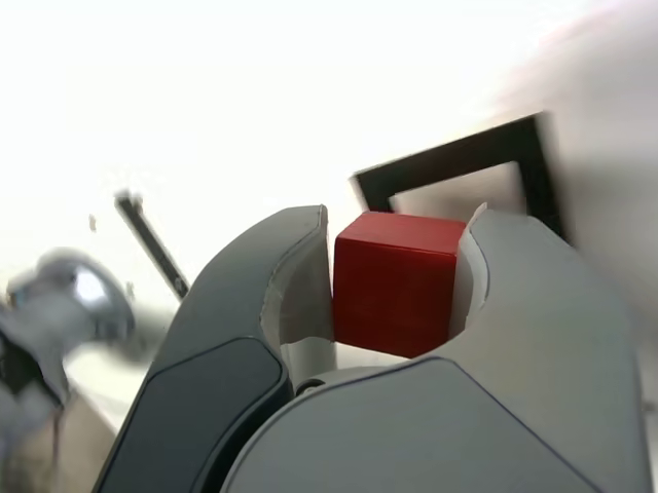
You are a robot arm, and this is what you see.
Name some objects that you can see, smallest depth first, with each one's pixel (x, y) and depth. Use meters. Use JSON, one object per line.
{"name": "black square frame", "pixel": [518, 141], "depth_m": 0.186}
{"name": "black bar", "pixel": [131, 210], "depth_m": 0.303}

